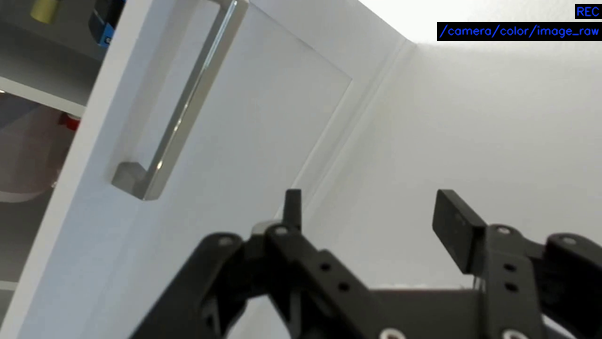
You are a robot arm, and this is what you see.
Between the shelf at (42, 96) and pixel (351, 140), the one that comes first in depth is the shelf at (42, 96).
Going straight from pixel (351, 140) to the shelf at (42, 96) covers 42.2cm.
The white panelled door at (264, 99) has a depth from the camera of 50.0cm.
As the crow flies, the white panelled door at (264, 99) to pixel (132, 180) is 30.4cm.
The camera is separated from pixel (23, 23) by 55.9cm.
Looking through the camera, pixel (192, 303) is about 8.7cm away.
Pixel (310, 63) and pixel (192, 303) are 45.2cm apart.
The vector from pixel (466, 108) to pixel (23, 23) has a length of 68.7cm.
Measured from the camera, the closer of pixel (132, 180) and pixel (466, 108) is pixel (132, 180).
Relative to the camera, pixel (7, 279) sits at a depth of 48.6cm.
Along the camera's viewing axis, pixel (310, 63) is 49.7cm out.
